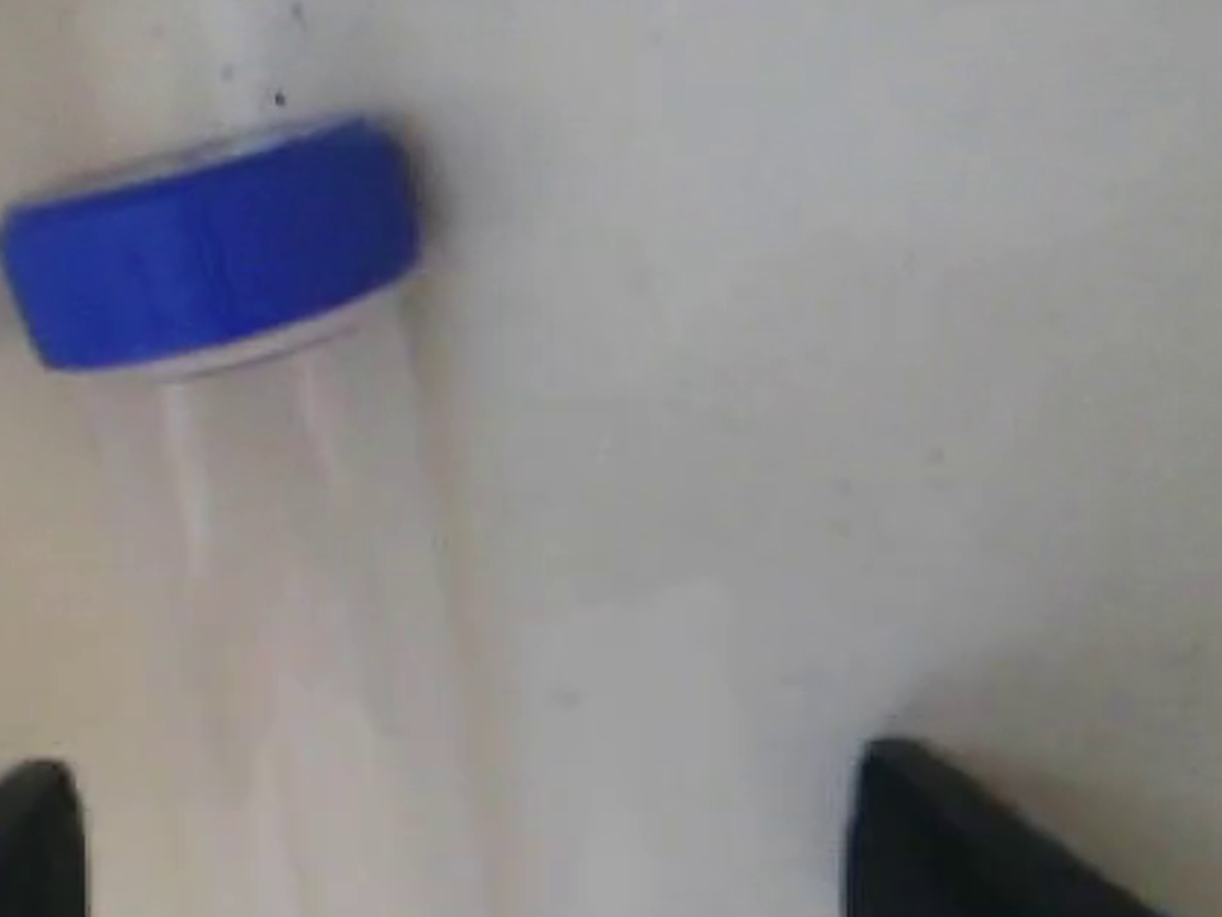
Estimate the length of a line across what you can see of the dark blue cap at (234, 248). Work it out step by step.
True size ≈ 3.1 cm
Edge pixels: (14, 304), (418, 203)
Apparent size = √((418 - 14)² + (304 - 203)²) = 416 px
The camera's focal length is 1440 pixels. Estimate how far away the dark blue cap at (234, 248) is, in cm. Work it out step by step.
Depth = focal length · true size / apparent size = 1440 · 3.1 / 416 = 10.7 cm
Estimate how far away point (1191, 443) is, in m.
0.102
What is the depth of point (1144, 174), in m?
0.097
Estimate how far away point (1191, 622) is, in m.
0.106
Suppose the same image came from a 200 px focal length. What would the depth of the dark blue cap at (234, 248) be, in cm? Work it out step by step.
Depth = focal length · true size / apparent size = 200 · 3.1 / 416 = 1.5 cm
